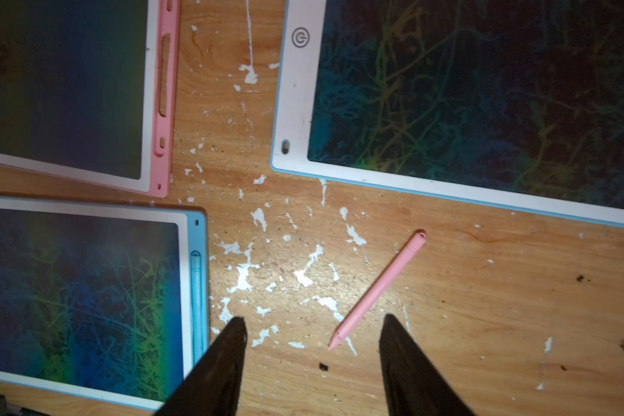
the pink stylus at pixel (417,241) distance from viewpoint	189 mm
